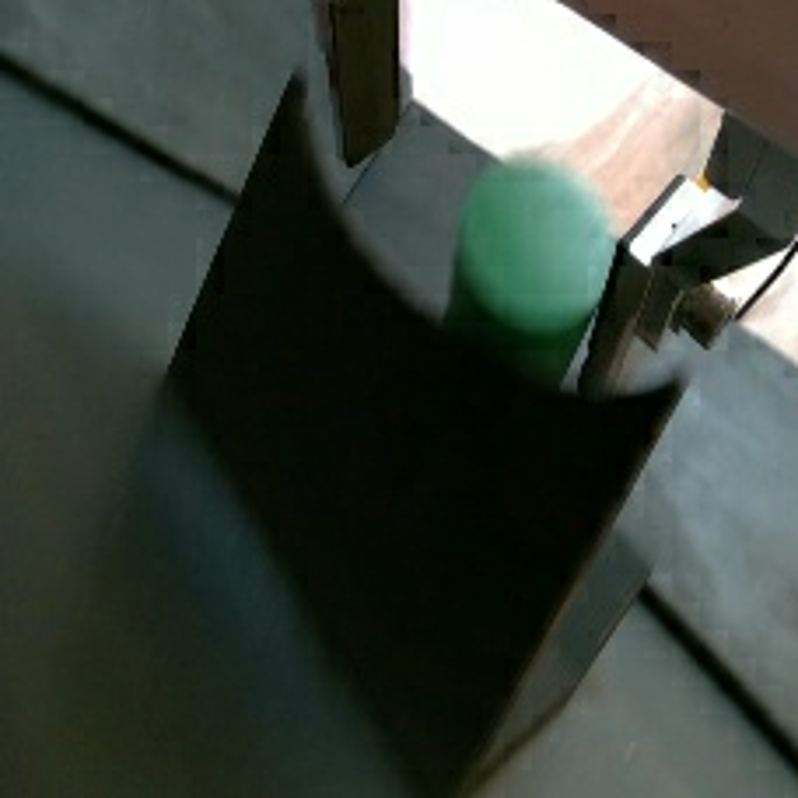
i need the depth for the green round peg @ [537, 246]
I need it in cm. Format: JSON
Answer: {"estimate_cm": 11.0}
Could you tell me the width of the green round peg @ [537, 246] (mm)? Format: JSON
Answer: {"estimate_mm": 30}
